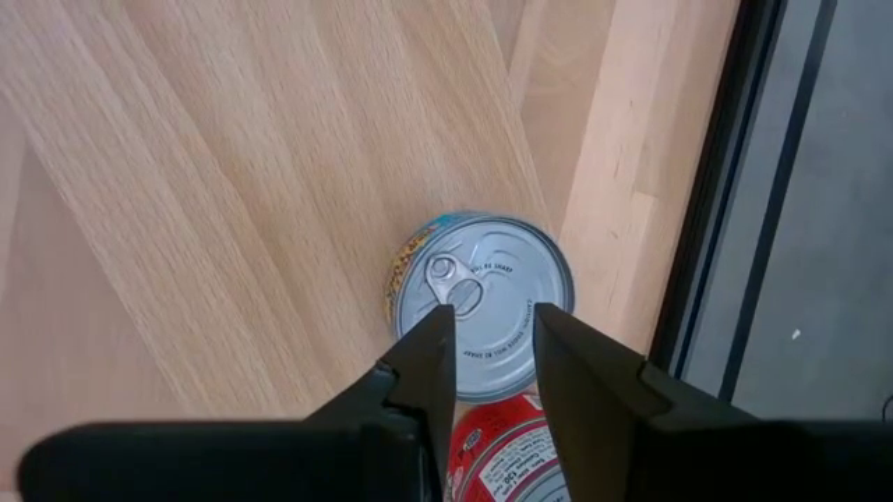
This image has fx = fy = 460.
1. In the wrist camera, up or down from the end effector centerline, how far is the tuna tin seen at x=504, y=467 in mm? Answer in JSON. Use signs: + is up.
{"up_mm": -102}
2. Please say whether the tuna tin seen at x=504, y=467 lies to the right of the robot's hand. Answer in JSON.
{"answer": true}
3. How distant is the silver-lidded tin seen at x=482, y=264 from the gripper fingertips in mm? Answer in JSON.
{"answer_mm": 94}
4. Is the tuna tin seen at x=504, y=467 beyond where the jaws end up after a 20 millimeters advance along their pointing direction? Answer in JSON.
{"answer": true}
